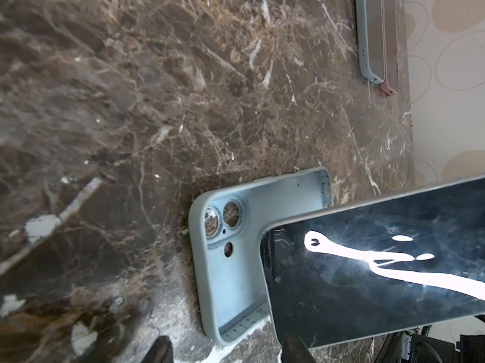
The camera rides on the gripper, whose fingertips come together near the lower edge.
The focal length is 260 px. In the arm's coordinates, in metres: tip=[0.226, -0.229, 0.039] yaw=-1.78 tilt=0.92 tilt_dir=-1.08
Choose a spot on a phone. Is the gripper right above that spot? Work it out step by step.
Phone: at (383, 265)
Spot straight below the gripper: (174, 329)
Gap right in the image ~ 0.081 m
Gap up in the image ~ 0.025 m
Image right, in the arm's axes = (cos(yaw), sin(yaw)) = (cos(-1.78), sin(-1.78)) = (-0.208, -0.978)
Image up, in the arm's axes = (-sin(yaw), cos(yaw)) = (0.978, -0.208)
Move = gap right * image right + gap up * image up = 0.081 * (-0.208, -0.978) + 0.025 * (0.978, -0.208) = (0.008, -0.084) m
Goal = tip + move = (0.226, -0.229) + (0.008, -0.084) = (0.234, -0.313) m
Distance to move = sqrt(0.008**2 + (-0.084)**2) = 0.084 m
Lined up (within 0.02 m)? 0.084 >= 0.02, so no
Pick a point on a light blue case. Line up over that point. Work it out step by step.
Light blue case: at (272, 199)
Spot straight below the gripper: (174, 329)
Gap right in the image ~ 0.075 m
Gap up in the image ~ 0.061 m
Image right, in the arm's axes = (cos(yaw), sin(yaw)) = (cos(-1.78), sin(-1.78)) = (-0.208, -0.978)
Image up, in the arm's axes = (-sin(yaw), cos(yaw)) = (0.978, -0.208)
Move = gap right * image right + gap up * image up = 0.075 * (-0.208, -0.978) + 0.061 * (0.978, -0.208) = (0.044, -0.086) m
Goal = tip + move = (0.226, -0.229) + (0.044, -0.086) = (0.270, -0.315) m
Distance to move = sqrt(0.044**2 + (-0.086)**2) = 0.097 m
Lined up before moving (within 0.02 m)? 0.097 >= 0.02, so no
